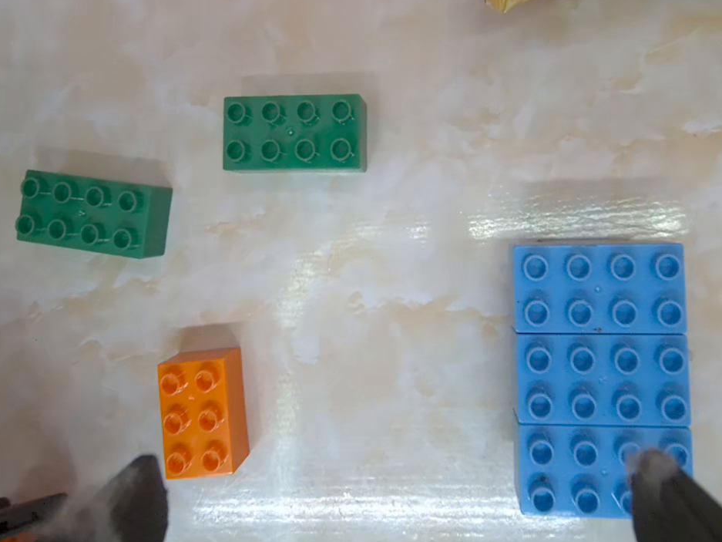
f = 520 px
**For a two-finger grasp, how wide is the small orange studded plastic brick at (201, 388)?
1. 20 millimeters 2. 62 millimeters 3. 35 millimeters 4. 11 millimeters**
3

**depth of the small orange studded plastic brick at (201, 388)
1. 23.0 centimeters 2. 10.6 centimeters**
1

